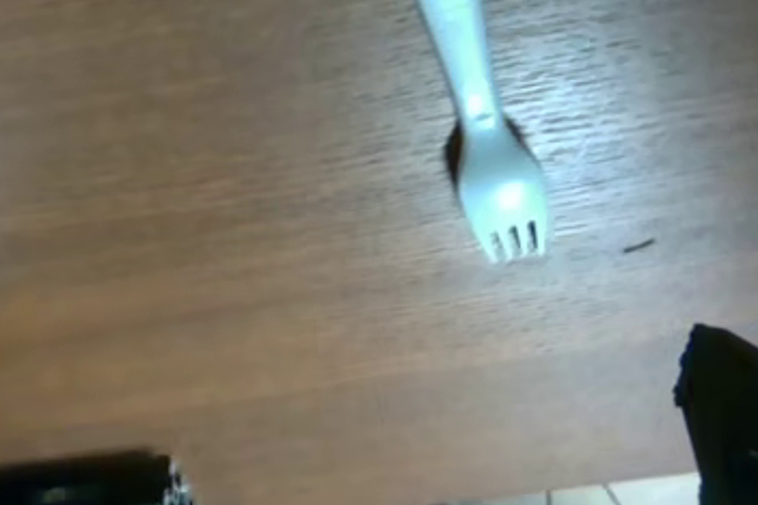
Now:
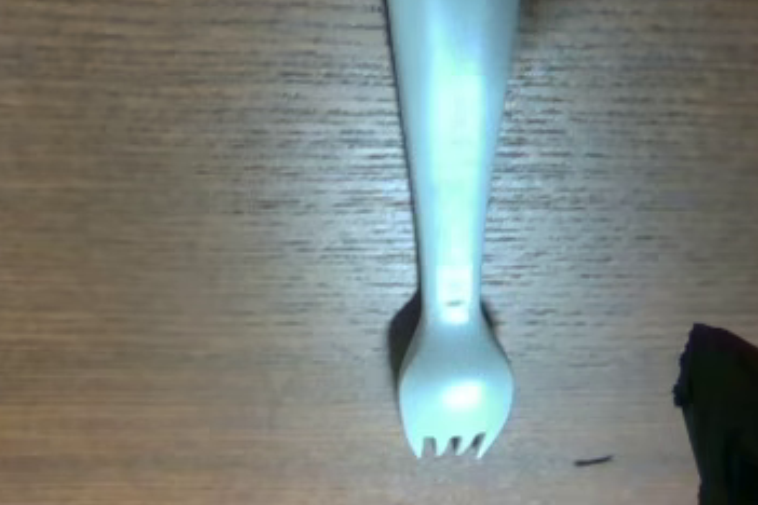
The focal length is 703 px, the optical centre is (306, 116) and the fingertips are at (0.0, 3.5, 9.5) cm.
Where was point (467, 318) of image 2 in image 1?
[494, 129]
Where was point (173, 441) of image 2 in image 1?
[310, 277]
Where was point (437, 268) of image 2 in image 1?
[462, 94]
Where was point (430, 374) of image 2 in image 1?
[478, 177]
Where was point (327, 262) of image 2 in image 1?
[388, 107]
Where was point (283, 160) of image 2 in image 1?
[341, 35]
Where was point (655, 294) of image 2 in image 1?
[639, 89]
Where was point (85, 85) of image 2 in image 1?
[203, 8]
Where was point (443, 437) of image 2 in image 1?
[502, 230]
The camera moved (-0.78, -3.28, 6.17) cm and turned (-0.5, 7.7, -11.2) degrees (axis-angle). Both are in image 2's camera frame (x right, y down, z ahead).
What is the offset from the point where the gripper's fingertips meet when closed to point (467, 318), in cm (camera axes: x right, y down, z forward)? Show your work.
In image 1: (494, 129)
Lens distortion: small
Without the rotation = (494, 129) rotated by (0.5, -7.7, 11.2) degrees = (391, 149)
Shift in y = 149 − 318 = -169 px
Pixels from centre = 149 − 116 = 33 px
Depth = (focal length × move down − pixels from centre × move ahead) ÷ shift = (703 × (-3.28) − 33 × 6.17) ÷ (-169) = (-2305.84 − 203.61) ÷ (-169) = -2509.45 ÷ (-169) = 14.8 cm
Right of the camera = (x − centre x) × depth ÷ focal length = (467 − 306) × 14.8 ÷ 703 = 3.4 cm
Down from the camera = (y − centre y) × depth ÷ focal length = (318 − 116) × 14.8 ÷ 703 = 4.3 cm
Offset = (right, down, depth) − fingertips = (3.4, 4.3, 14.8) − (0.0, 3.5, 9.5) = (3.4, 0.8, 5.3) cm
Between the fingers? no
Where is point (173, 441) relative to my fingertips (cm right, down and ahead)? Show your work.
In image 1: (310, 277)
Lens distortion: small
Without the rotation = (310, 277) rotated by (0.5, -7.7, 11.2) degrees = (184, 261)
Shift in y = 261 − 441 = -180 px
Pixels from centre = 261 − 116 = 145 px
Depth = (focal length × move down − pixels from centre × move ahead) ÷ shift = (703 × (-3.28) − 145 × 6.17) ÷ (-180) = (-2305.84 − 894.65) ÷ (-180) = -3200.49 ÷ (-180) = 17.8 cm
Right of the camera = (x − centre x) × depth ÷ focal length = (173 − 306) × 17.8 ÷ 703 = -3.4 cm
Down from the camera = (y − centre y) × depth ÷ focal length = (441 − 116) × 17.8 ÷ 703 = 8.2 cm
Offset = (right, down, depth) − fingertips = (-3.4, 8.2, 17.8) − (0.0, 3.5, 9.5) = (-3.4, 4.7, 8.3) cm
Between the fingers? no
